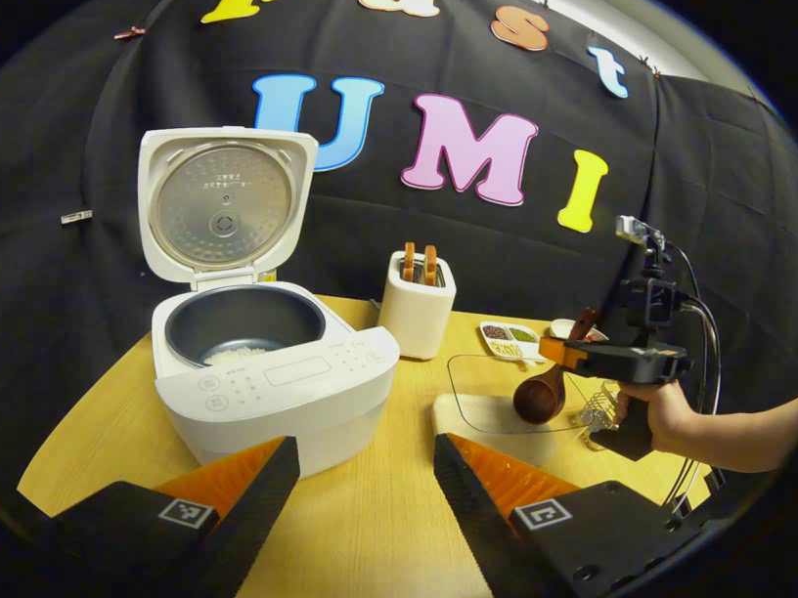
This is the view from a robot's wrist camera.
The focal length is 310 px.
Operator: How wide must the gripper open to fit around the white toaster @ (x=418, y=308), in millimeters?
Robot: 120 mm wide.
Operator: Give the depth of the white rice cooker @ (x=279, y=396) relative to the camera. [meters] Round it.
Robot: About 0.21 m from the camera.
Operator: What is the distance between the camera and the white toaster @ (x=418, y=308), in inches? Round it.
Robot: It's about 20 in away.
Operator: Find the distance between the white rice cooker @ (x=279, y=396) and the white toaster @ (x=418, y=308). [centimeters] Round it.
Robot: Around 35 cm.
